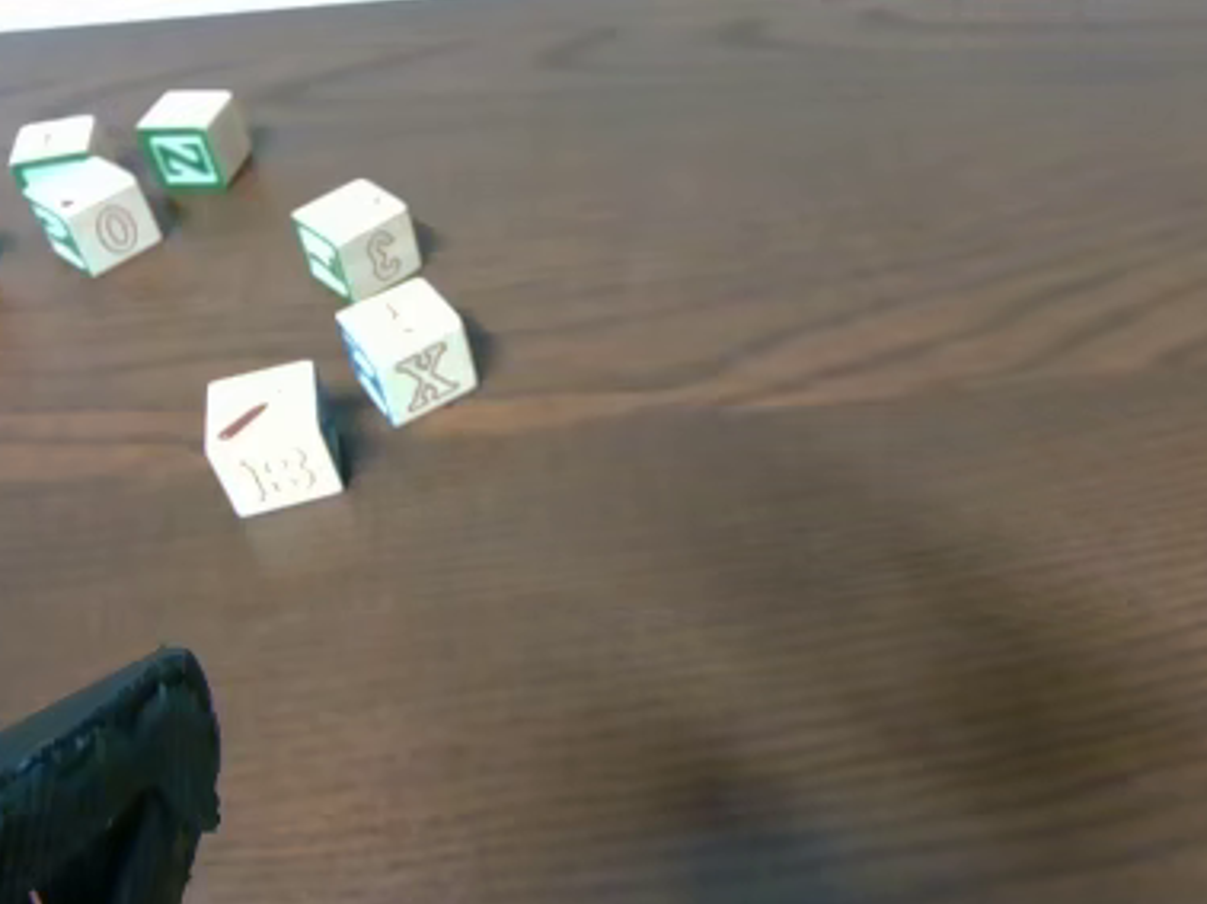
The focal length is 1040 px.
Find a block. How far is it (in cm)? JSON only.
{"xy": [276, 445], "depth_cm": 28.9}
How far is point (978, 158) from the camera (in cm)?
43.5
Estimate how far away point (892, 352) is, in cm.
34.7
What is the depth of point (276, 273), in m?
0.39
